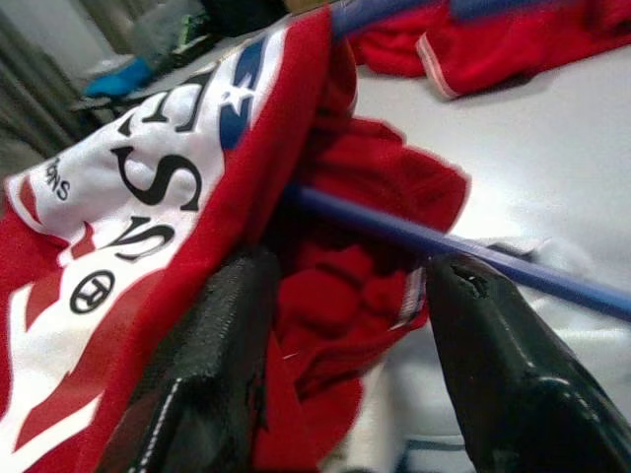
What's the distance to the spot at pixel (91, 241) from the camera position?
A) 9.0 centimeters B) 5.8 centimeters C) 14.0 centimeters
C) 14.0 centimeters
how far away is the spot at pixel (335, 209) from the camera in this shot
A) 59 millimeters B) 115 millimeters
B) 115 millimeters
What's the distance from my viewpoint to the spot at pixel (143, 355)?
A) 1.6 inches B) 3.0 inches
B) 3.0 inches
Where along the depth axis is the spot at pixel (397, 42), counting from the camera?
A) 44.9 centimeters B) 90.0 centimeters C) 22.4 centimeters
A) 44.9 centimeters
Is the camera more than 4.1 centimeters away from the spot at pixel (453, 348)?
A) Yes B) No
A) Yes
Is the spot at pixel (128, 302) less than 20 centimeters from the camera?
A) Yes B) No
A) Yes
